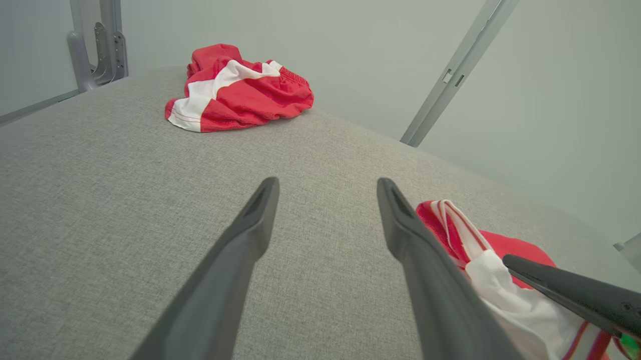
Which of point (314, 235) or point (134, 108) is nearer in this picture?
point (314, 235)

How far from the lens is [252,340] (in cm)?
16.4

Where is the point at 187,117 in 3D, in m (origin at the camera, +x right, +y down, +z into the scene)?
(-0.154, -0.064, 0.283)

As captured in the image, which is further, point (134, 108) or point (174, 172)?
point (134, 108)

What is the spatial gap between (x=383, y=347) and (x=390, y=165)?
9.93 inches

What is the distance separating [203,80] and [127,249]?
9.08 inches

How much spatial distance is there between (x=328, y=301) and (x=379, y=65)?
0.634 metres

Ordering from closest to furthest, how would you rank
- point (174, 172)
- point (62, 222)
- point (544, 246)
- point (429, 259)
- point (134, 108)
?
point (429, 259) < point (62, 222) < point (174, 172) < point (134, 108) < point (544, 246)

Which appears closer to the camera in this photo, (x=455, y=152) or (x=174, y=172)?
(x=174, y=172)

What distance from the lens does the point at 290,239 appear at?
0.225 metres

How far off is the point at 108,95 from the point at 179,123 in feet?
0.335

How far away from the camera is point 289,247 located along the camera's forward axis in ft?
0.720

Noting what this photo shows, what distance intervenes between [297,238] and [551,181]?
0.943 metres

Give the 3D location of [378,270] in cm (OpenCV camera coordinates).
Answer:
(5.6, 9.4, 23.2)

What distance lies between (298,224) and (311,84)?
0.574 m

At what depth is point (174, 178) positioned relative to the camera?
0.231 metres

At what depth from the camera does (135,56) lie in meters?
0.729

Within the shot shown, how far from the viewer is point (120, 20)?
67.3 cm

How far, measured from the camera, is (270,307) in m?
0.181

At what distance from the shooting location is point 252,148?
0.978 ft

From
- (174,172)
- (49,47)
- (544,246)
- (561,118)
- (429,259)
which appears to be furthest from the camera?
(561,118)

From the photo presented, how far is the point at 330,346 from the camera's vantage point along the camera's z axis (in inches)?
6.92

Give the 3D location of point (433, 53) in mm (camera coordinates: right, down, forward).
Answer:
(296, -309, 631)
